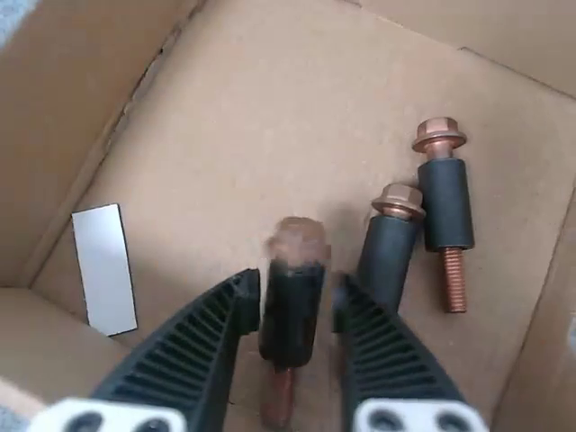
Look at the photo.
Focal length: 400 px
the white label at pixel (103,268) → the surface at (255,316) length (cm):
7.4
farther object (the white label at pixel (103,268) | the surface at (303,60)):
surface at (303,60)
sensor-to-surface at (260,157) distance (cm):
17.1
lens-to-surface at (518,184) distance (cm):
17.3
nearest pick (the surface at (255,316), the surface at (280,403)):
surface at (255,316)
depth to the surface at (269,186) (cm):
16.8
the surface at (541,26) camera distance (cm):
15.6
